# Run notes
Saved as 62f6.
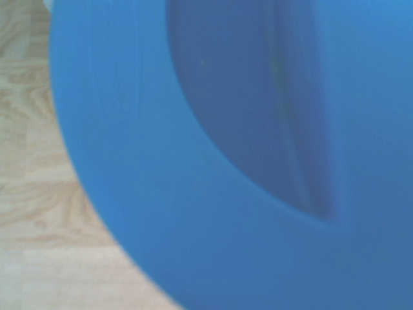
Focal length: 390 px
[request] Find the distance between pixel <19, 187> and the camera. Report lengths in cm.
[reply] 31.1 centimetres
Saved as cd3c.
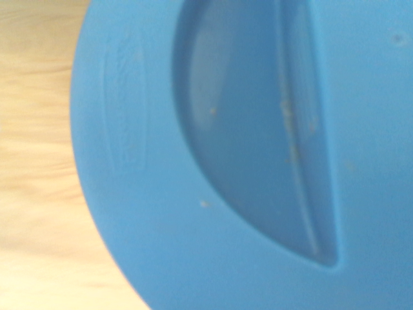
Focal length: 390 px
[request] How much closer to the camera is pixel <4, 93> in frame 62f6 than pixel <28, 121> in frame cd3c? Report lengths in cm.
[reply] 6.7 centimetres
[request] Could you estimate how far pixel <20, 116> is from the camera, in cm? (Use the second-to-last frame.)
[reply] 31.9 centimetres
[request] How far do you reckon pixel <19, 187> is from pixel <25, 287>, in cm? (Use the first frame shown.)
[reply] 7.7 centimetres
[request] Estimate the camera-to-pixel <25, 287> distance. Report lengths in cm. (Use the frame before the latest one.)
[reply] 30.1 centimetres
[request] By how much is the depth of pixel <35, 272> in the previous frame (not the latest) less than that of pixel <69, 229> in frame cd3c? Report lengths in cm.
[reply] 6.8 centimetres
